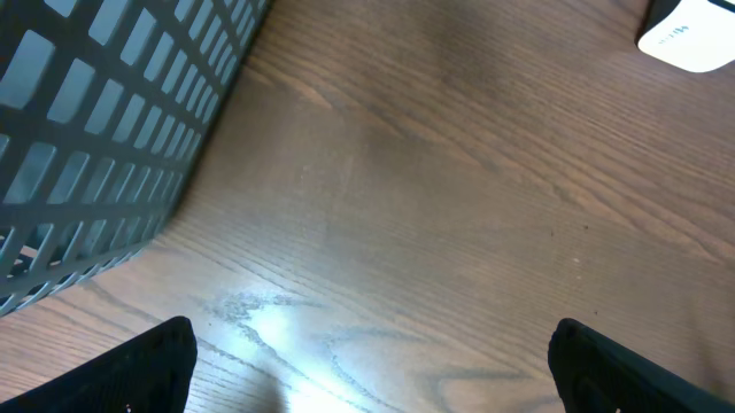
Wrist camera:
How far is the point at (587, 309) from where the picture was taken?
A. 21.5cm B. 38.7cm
B
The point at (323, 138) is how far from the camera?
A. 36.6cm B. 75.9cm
A
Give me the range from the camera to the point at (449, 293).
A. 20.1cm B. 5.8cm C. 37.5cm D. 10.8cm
C
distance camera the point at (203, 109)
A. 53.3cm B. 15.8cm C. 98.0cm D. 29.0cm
D
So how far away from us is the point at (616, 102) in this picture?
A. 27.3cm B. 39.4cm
B
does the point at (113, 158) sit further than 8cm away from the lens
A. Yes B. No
A
